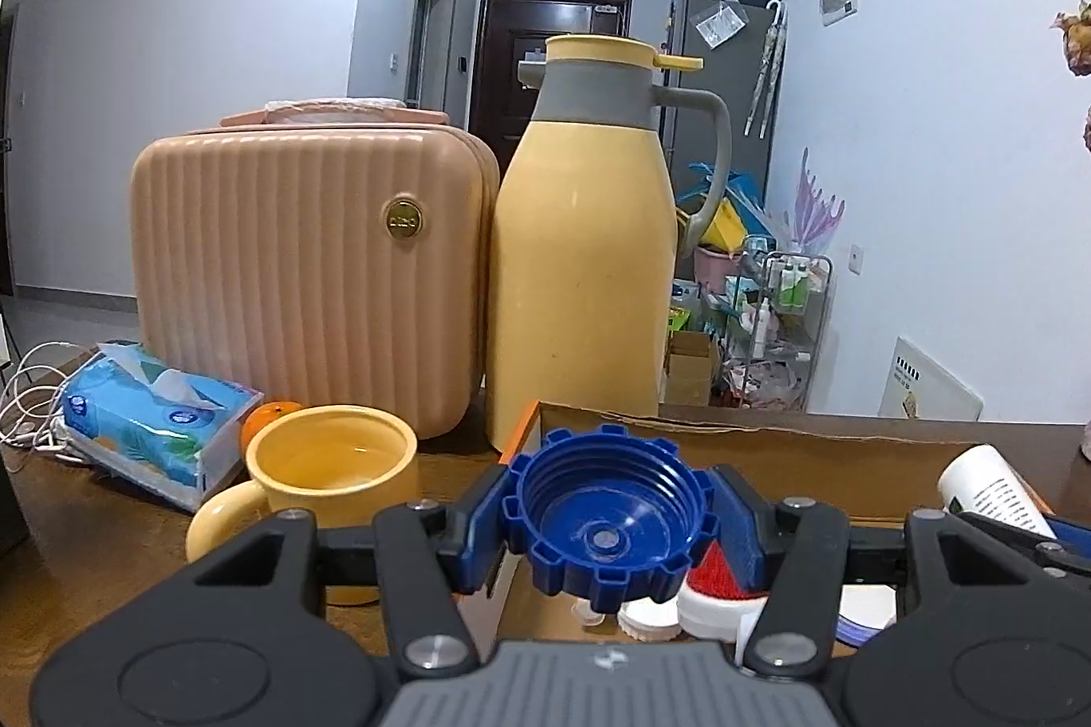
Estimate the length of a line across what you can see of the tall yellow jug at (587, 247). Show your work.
Actual span ≈ 13.1 cm
Opposite edges: (492, 231), (674, 263)
Apparent span = √((674 - 492)² + (263 - 231)²) = 185 px
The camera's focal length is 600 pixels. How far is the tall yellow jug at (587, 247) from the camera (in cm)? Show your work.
Depth = focal length × actual span / apparent span = 600 × 13.1 / 185 = 42.5 cm
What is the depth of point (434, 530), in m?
0.102
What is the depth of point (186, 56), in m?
2.132
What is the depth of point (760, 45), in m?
2.668
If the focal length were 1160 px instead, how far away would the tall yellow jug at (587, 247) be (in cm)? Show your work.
Depth = focal length × actual span / apparent span = 1160 × 13.1 / 185 = 82.1 cm
